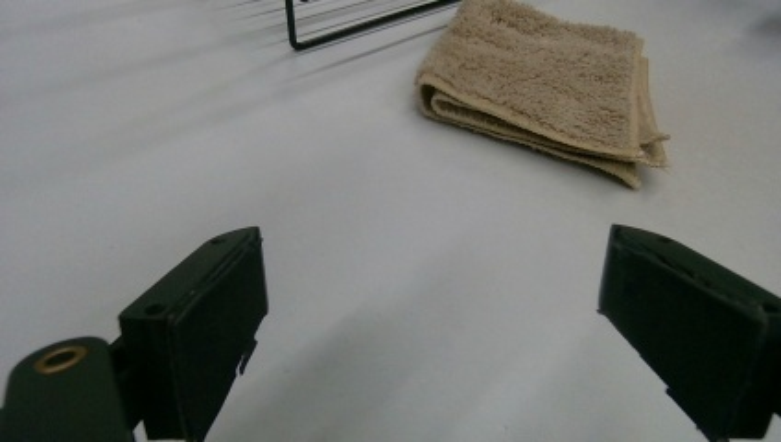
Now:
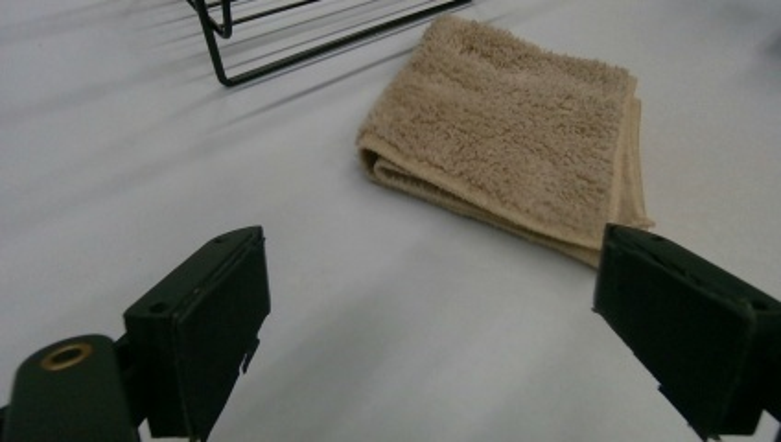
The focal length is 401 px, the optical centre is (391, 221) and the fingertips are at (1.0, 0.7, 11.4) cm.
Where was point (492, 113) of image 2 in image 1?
[524, 63]
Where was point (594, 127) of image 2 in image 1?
[610, 75]
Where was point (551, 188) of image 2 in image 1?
[579, 117]
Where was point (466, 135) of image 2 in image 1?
[505, 78]
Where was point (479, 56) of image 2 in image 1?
[507, 25]
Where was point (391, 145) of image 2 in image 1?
[445, 81]
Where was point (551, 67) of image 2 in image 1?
[568, 33]
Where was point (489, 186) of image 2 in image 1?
[528, 112]
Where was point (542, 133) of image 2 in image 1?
[567, 79]
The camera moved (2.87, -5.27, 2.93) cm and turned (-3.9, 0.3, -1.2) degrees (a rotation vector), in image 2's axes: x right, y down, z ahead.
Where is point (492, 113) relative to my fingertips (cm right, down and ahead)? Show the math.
In image 1: (524, 63)
Lens distortion: small
Corrected for the turn = (524, 63) rotated by (3.9, -0.3, 1.2) degrees = (529, 34)
Disparity in y = 34 - 113 = -79 px
Pixels from centre = 34 - 221 = -187 px
Depth = (focal length · move down - pixels from centre · move ahead) / disparity = (401 · (-5.27) - (-187) · 2.93) / (-79) = (-2113.27 - (-547.91)) / (-79) = -1565.36 / (-79) = 19.8 cm
Right of the camera = (x - centre x) · depth / focal length = (492 - 391) · 19.8 / 401 = 5.0 cm
Down from the camera = (y - centre y) · depth / focal length = (113 - 221) · 19.8 / 401 = -5.3 cm
Offset = (right, down, depth) - fingertips = (5.0, -5.3, 19.8) - (1.0, 0.7, 11.4) = (4.0, -6.0, 8.4) cm
Between the fingers? no
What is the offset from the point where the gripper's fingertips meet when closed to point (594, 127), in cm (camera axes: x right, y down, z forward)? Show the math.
In image 1: (610, 75)
Lens distortion: small
Corrected for the turn = (610, 75) rotated by (3.9, -0.3, 1.2) degrees = (617, 49)
Disparity in y = 49 - 127 = -78 px
Pixels from centre = 49 - 221 = -172 px
Depth = (focal length · move down - pixels from centre · move ahead) / disparity = (401 · (-5.27) - (-172) · 2.93) / (-78) = (-2113.27 - (-503.96)) / (-78) = -1609.31 / (-78) = 20.6 cm
Right of the camera = (x - centre x) · depth / focal length = (594 - 391) · 20.6 / 401 = 10.4 cm
Down from the camera = (y - centre y) · depth / focal length = (127 - 221) · 20.6 / 401 = -4.8 cm
Offset = (right, down, depth) - fingertips = (10.4, -4.8, 20.6) - (1.0, 0.7, 11.4) = (9.4, -5.5, 9.2) cm
Between the fingers? no
